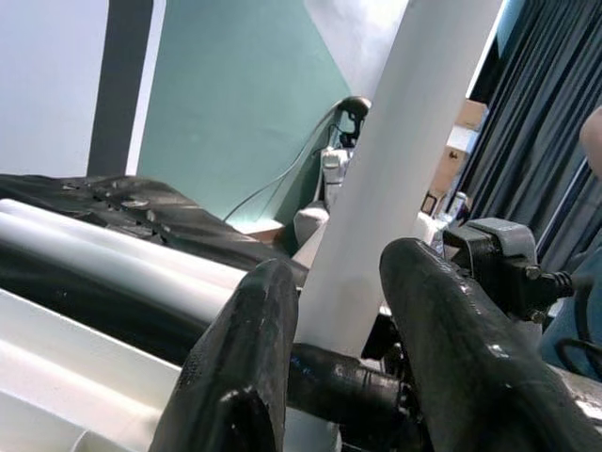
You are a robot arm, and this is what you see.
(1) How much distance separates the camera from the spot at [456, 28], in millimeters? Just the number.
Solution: 135
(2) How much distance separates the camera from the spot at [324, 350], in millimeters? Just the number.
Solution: 149
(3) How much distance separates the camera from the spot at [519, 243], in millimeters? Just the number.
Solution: 176
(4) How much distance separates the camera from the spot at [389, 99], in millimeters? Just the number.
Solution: 144
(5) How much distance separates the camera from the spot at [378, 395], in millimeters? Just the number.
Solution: 142
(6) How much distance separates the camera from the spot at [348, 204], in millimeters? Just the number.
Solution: 152
